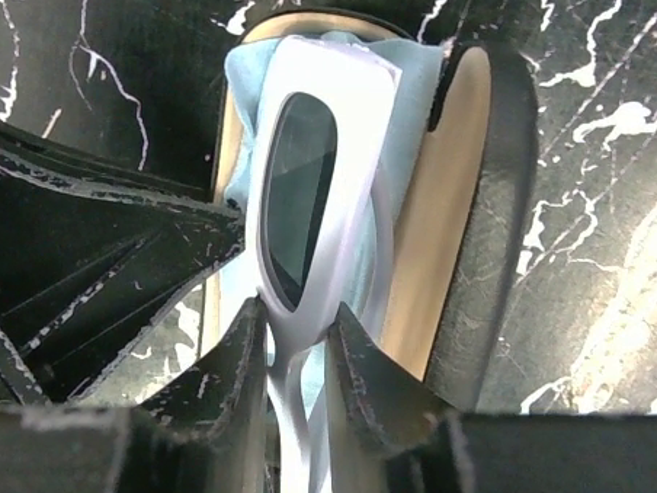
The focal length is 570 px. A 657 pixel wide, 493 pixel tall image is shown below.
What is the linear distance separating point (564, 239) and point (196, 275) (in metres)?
0.115

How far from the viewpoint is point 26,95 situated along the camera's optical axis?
0.193 metres

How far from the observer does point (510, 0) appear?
16.0 cm

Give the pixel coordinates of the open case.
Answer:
[497, 247]

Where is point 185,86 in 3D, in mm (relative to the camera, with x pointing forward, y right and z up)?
(183, -47, 52)

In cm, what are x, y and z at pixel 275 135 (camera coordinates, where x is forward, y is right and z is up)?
(13.7, -1.3, 2.7)

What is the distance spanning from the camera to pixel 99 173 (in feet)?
0.466

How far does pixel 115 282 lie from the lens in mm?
149

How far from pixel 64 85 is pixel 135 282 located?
3.28 inches

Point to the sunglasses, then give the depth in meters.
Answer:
(307, 197), 0.144 meters

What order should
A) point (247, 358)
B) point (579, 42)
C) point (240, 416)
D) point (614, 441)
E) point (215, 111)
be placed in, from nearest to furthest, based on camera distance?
point (614, 441) → point (240, 416) → point (247, 358) → point (579, 42) → point (215, 111)

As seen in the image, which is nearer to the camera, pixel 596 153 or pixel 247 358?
pixel 247 358

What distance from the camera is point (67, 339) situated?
0.141m

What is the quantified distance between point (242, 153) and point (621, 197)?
114 mm

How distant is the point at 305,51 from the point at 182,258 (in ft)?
0.232

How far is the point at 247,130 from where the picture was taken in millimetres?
154

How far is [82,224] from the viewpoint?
137 mm

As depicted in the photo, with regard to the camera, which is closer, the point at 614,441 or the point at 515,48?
the point at 614,441

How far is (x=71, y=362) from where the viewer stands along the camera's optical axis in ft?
0.471
